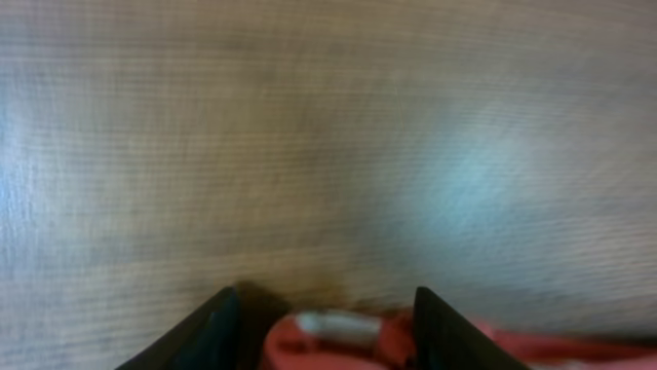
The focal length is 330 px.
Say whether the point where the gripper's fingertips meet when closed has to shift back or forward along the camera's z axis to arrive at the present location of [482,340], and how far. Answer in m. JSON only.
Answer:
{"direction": "back", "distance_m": 0.031}

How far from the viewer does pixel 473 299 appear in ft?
0.43

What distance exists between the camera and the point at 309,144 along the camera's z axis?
111 millimetres

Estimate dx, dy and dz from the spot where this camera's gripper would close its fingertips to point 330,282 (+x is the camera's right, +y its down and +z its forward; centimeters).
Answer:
(0.1, -0.1, 1.7)

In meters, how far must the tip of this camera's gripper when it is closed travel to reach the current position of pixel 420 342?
0.03

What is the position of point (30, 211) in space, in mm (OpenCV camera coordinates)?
(-79, 7, 87)

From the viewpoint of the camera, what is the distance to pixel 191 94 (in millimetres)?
99

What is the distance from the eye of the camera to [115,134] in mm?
93

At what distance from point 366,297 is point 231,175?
62 millimetres

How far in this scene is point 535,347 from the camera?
0.13 m

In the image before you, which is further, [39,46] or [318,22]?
[318,22]

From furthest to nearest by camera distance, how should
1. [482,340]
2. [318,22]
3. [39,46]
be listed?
[318,22] → [39,46] → [482,340]

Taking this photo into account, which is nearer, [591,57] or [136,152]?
[136,152]

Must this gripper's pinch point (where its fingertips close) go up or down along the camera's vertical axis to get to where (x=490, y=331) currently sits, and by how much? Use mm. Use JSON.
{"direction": "down", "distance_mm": 24}

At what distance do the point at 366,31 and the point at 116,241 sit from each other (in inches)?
4.09

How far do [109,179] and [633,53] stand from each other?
23.0 cm

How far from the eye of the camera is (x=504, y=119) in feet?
0.45

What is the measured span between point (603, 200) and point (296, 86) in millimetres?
151

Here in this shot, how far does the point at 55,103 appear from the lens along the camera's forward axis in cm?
8.9

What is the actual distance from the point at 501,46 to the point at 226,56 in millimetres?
109

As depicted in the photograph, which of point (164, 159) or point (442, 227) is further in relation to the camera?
point (442, 227)

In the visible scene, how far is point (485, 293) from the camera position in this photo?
132 mm

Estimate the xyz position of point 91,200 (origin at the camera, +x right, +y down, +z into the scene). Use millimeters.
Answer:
(-65, 4, 91)

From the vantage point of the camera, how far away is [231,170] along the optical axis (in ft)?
0.34

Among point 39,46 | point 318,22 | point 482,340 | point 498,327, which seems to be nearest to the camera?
point 482,340

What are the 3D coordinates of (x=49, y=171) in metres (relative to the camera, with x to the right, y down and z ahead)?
(-0.075, -0.004, 0.088)

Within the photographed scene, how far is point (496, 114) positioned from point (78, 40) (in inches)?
5.67
